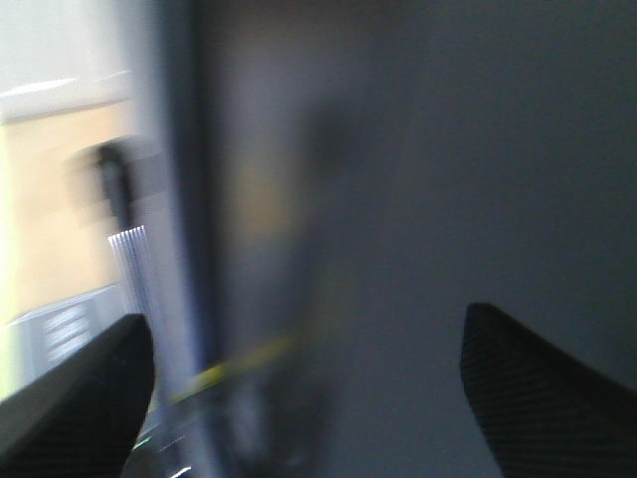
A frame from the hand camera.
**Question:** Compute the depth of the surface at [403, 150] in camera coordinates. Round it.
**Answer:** 18 cm.

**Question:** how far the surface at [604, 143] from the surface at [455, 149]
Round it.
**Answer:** 5 cm.

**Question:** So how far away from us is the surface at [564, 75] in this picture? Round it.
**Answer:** 13 cm.

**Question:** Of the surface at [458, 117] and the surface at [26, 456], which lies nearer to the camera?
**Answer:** The surface at [26, 456].

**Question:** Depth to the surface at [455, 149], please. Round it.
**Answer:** 16 cm.

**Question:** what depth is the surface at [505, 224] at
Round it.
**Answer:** 16 cm.

